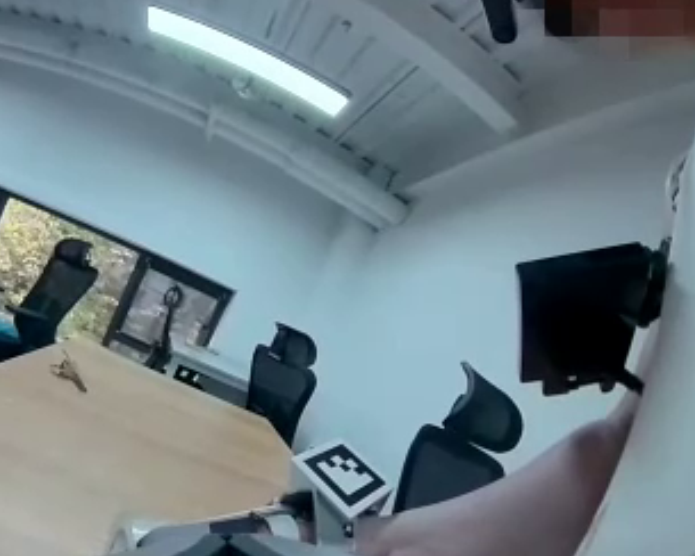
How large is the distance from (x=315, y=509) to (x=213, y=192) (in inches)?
118.32

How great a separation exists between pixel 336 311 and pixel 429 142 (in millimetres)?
1498

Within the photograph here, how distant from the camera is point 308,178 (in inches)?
105.93

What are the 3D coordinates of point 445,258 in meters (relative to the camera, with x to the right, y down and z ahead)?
(0.577, -0.120, 2.180)

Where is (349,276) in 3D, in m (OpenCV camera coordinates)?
(0.021, -0.010, 3.046)

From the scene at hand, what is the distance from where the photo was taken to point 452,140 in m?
2.49

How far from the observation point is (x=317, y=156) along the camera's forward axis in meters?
2.58

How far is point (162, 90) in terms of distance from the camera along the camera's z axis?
2192mm

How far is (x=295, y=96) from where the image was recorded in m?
2.73

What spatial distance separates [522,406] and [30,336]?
2.30m

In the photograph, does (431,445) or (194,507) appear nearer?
(194,507)

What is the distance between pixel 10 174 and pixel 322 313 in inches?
120.65

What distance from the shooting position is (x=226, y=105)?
236.5 centimetres

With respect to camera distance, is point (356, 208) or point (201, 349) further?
point (356, 208)

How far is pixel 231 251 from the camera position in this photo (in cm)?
291.5

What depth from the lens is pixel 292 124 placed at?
299.2 centimetres

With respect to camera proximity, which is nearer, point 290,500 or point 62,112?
point 290,500

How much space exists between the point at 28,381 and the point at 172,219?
253.4cm

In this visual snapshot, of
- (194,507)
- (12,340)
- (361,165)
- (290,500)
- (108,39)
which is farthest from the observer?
(361,165)

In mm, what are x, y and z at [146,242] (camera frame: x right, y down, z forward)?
(-1643, -365, 2606)

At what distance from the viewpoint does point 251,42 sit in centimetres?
156.0

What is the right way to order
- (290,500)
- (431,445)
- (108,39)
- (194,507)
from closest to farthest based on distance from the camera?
(290,500), (194,507), (431,445), (108,39)

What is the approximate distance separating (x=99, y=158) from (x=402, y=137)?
8.142ft
